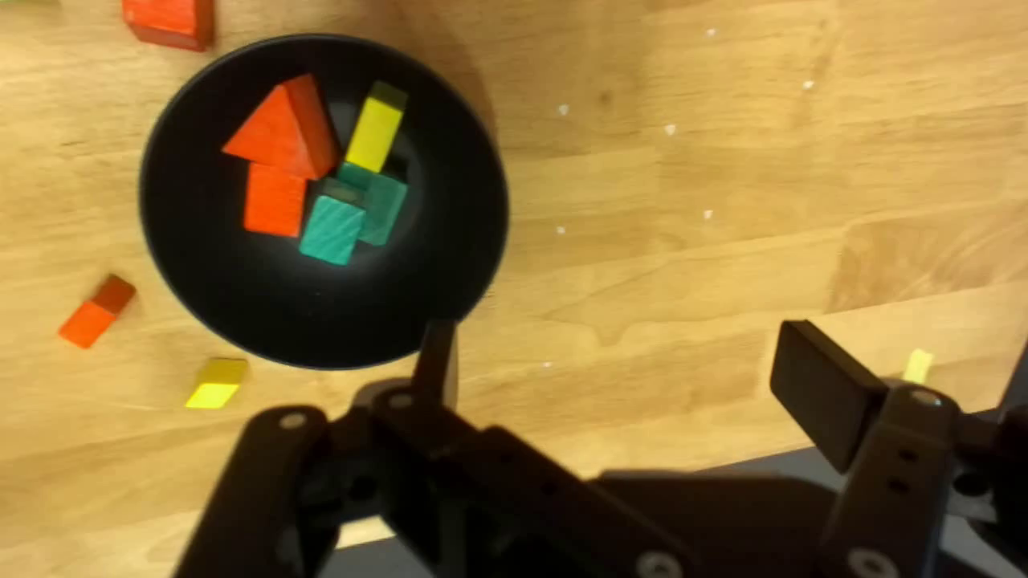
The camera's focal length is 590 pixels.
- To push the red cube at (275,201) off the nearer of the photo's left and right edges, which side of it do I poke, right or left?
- right
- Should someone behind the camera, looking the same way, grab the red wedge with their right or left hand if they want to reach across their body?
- right
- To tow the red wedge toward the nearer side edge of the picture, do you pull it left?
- yes
